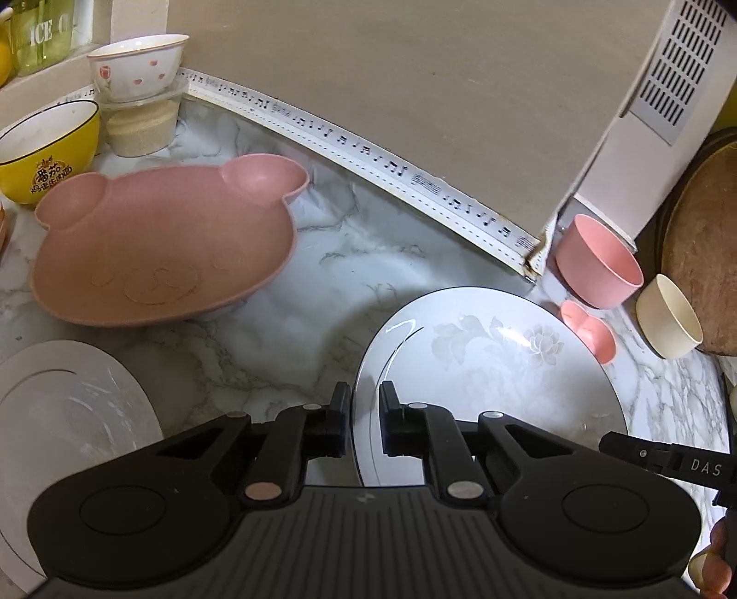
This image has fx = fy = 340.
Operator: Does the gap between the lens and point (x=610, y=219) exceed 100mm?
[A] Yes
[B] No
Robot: A
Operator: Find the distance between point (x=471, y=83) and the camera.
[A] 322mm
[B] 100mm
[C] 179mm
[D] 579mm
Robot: C
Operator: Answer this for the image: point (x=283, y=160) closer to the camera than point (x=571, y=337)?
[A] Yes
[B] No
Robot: B
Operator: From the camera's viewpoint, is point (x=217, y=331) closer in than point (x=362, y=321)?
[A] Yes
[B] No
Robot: A
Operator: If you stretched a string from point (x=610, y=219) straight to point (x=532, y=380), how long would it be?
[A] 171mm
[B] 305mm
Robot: B
